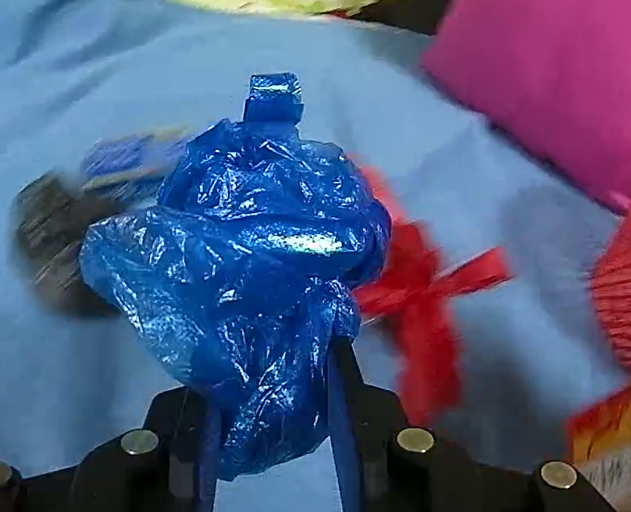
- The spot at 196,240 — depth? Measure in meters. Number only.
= 0.110
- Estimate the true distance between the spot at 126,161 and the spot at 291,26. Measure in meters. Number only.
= 0.489
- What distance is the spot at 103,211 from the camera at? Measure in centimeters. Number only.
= 30.2
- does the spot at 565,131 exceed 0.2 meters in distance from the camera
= Yes.
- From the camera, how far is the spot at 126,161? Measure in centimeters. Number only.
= 35.4
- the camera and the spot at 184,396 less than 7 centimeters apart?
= No.
